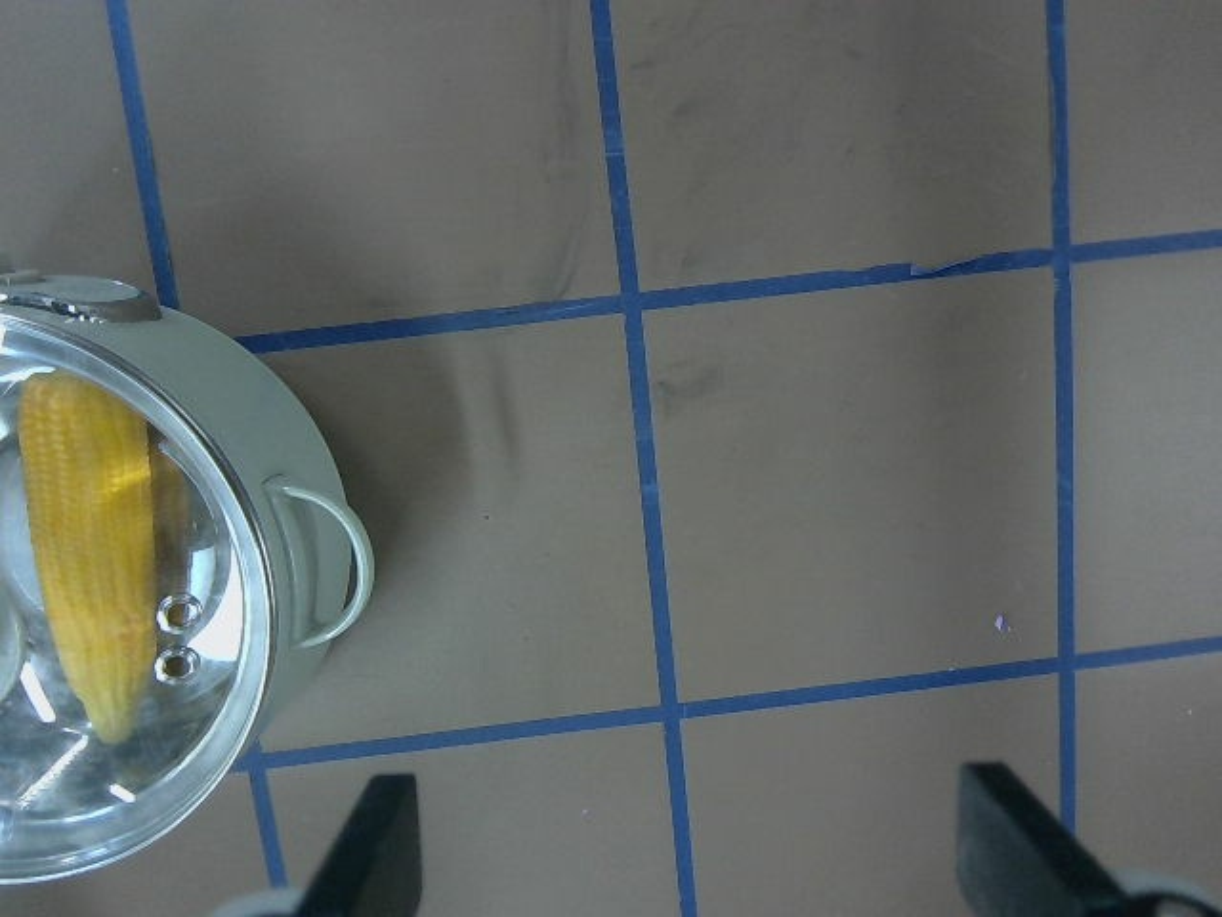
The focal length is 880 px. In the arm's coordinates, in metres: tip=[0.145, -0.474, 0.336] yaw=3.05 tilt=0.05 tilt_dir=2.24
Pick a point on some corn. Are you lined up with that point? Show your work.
Corn: pixel (83, 440)
Going straight down, the gripper lands at: (619, 487)
Error right in the image ≈ -0.237 m
Error up in the image ≈ 0.042 m
Image right, in the arm's axes = (cos(yaw), sin(yaw)) = (cos(3.05), sin(3.05)) = (-0.996, 0.091)
Image up, in the arm's axes = (-sin(yaw), cos(yaw)) = (-0.091, -0.996)
Move = error right · image right + error up · image up = -0.237 · (-0.996, 0.091) + 0.042 · (-0.091, -0.996) = (0.232, -0.063) m
Goal = tip + move = (0.145, -0.474) + (0.232, -0.063) = (0.377, -0.537) m
Length of the move = √(0.232² + (-0.063)²) = 0.240 m
Lined up (within 0.02 m)? 0.240 ≥ 0.02, so no
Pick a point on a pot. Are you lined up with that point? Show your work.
Pot: pixel (184, 545)
Going straight down, the gripper lands at: (619, 487)
Error right in the image ≈ -0.216 m
Error up in the image ≈ -0.015 m
Image right, in the arm's axes = (cos(yaw), sin(yaw)) = (cos(3.05), sin(3.05)) = (-0.996, 0.091)
Image up, in the arm's axes = (-sin(yaw), cos(yaw)) = (-0.091, -0.996)
Move = error right · image right + error up · image up = -0.216 · (-0.996, 0.091) + (-0.015) · (-0.091, -0.996) = (0.217, -0.005) m
Goal = tip + move = (0.145, -0.474) + (0.217, -0.005) = (0.362, -0.479) m
Length of the move = √(0.217² + (-0.005)²) = 0.217 m
Lined up (within 0.02 m)? 0.217 ≥ 0.02, so no
